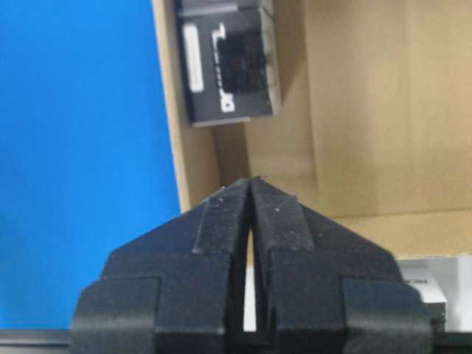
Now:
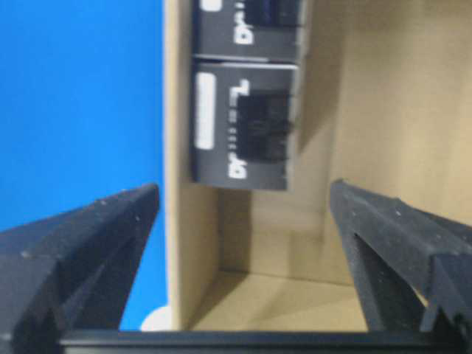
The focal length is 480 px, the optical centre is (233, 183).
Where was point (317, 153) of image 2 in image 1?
[296, 96]
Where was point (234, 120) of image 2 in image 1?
[217, 61]
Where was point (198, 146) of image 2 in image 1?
[192, 89]
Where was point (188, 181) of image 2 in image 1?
[187, 121]
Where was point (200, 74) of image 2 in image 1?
[185, 27]
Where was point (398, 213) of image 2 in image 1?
on the gripper
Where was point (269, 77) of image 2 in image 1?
[241, 18]
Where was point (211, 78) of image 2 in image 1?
[194, 27]
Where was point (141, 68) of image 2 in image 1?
[137, 50]
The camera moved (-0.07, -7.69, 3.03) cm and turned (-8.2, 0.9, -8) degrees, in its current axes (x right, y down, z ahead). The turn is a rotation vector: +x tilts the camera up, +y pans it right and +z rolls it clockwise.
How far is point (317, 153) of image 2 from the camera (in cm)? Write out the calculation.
Match in image 1: (296, 96)
Lens distortion: small
With the camera's turn undone = (296, 96) rotated by (8.2, -0.9, 8) degrees = (307, 33)
Parallax in y = 33 - 153 = -120 px
Pixels from centre = 33 - 183 = -150 px
Depth = (focal length * move down - pixels from centre * move ahead) / parallax = (480 * (-7.69) - (-150) * 3.03) / (-120) = (-3691.2 - (-454.5)) / (-120) = -3236.7 / (-120) = 27.0 cm
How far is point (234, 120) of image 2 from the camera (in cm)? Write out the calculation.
Match in image 1: (217, 61)
Lens distortion: small
With the camera's turn undone = (217, 61) rotated by (8.2, -0.9, 8) degrees = (231, -17)
Parallax in y = -17 - 120 = -137 px
Pixels from centre = -17 - 183 = -200 px
Depth = (focal length * move down - pixels from centre * move ahead) / parallax = (480 * (-7.69) - (-200) * 3.03) / (-137) = (-3691.2 - (-606)) / (-137) = -3085.2 / (-137) = 22.5 cm
